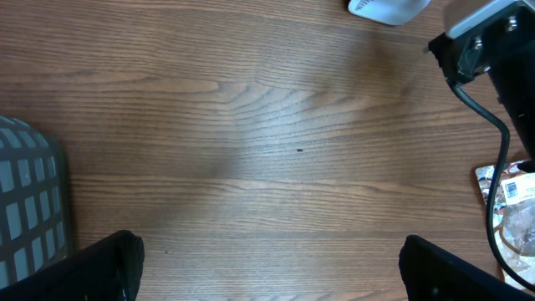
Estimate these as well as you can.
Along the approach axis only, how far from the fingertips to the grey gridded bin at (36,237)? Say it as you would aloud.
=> one hundred three millimetres
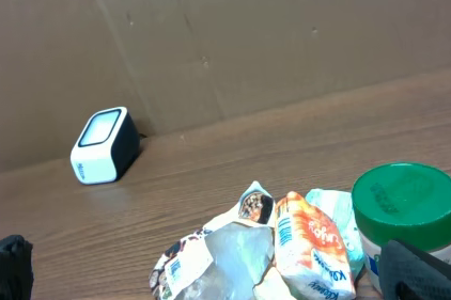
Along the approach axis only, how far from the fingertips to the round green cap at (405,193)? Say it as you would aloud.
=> one hundred twenty-two millimetres
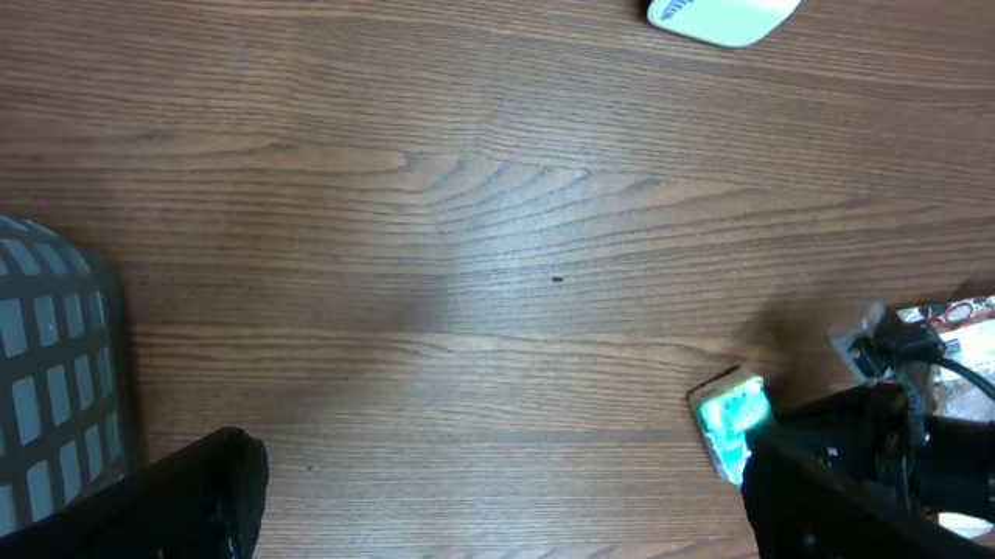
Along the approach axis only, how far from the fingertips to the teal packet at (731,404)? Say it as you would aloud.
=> two hundred twenty-five millimetres
